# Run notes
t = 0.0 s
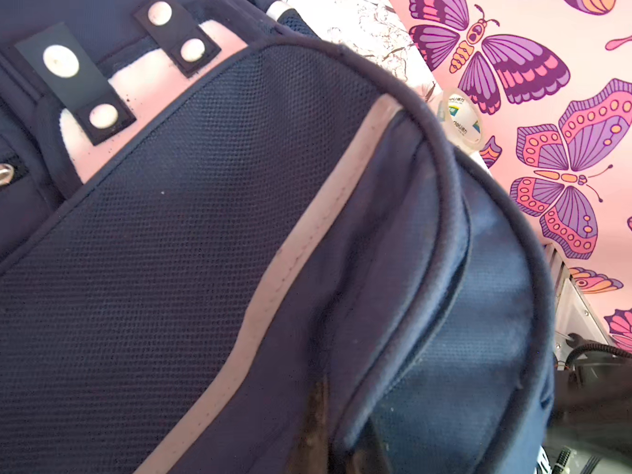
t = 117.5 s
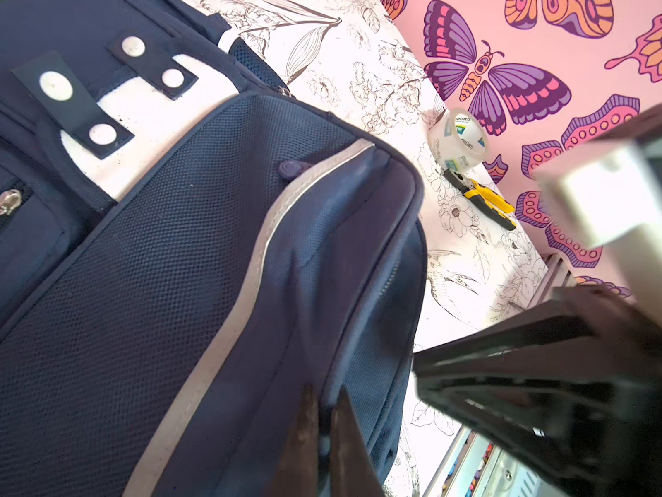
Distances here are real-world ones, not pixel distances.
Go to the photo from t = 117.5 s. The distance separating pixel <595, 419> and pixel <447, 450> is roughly 268 millimeters.
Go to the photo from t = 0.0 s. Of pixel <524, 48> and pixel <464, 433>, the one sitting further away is pixel <524, 48>.
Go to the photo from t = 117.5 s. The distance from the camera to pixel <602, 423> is 110 millimeters.
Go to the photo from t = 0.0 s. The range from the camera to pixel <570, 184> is 523 millimeters.
